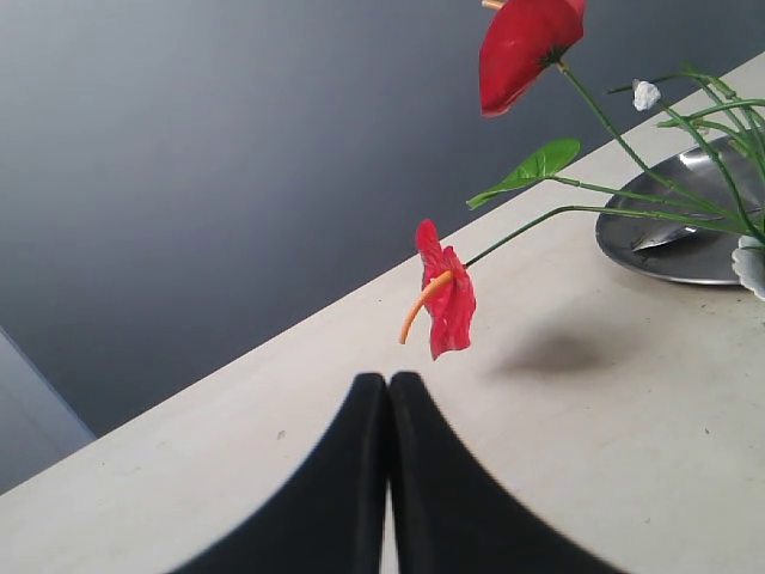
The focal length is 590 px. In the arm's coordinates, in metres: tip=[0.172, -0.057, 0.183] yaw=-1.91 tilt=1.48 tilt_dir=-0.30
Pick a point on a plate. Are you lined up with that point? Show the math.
Plate: at (697, 260)
Where the gripper would land, going straight down: below the picture
Gap right in the picture ≈ 0.183 m
Gap up in the picture ≈ 0.335 m
Picture right, in the arm's axes = (cos(yaw), sin(yaw)) = (cos(-1.91), sin(-1.91)) = (-0.333, -0.943)
Picture up, in the arm's axes = (-sin(yaw), cos(yaw)) = (0.943, -0.333)
Move = gap right × picture right + gap up × picture up = 0.183 × (-0.333, -0.943) + 0.335 × (0.943, -0.333) = (0.255, -0.284) m
Goal = tip + move = (0.172, -0.057) + (0.255, -0.284) = (0.427, -0.341) m
Distance to move = √(0.255² + (-0.284)²) = 0.382 m
Lined up (within 0.02 m)? 0.382 ≥ 0.02, so no
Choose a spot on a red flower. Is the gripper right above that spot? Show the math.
Red flower: at (532, 32)
Where the gripper would land, going straight down: below the picture
Gap right in the picture ≈ 0.104 m
Gap up in the picture ≈ 0.304 m
Picture right, in the arm's axes = (cos(yaw), sin(yaw)) = (cos(-1.91), sin(-1.91)) = (-0.333, -0.943)
Picture up, in the arm's axes = (-sin(yaw), cos(yaw)) = (0.943, -0.333)
Move = gap right × picture right + gap up × picture up = 0.104 × (-0.333, -0.943) + 0.304 × (0.943, -0.333) = (0.252, -0.199) m
Goal = tip + move = (0.172, -0.057) + (0.252, -0.199) = (0.424, -0.256) m
Distance to move = √(0.252² + (-0.199)²) = 0.321 m
Lined up (within 0.02 m)? 0.321 ≥ 0.02, so no
